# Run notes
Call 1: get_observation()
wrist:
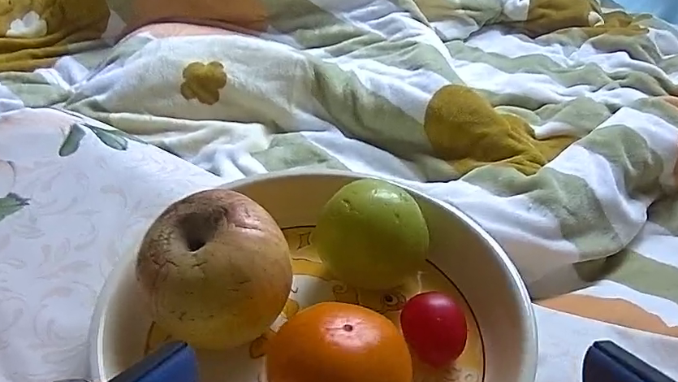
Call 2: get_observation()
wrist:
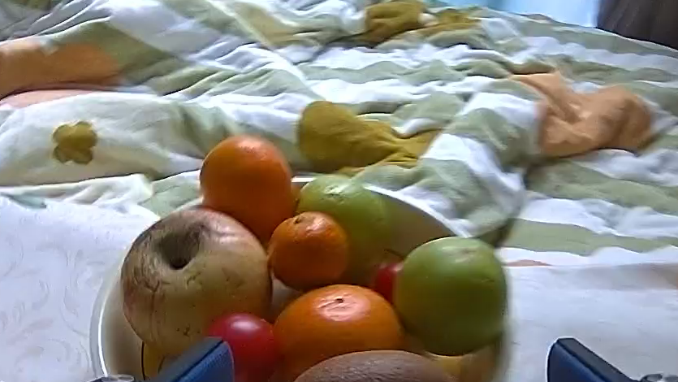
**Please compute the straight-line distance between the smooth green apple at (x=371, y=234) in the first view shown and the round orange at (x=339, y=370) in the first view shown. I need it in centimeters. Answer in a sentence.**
It's about 7.8 centimetres.

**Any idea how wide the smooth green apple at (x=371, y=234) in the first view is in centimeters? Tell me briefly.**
Just about 5.3 centimetres.

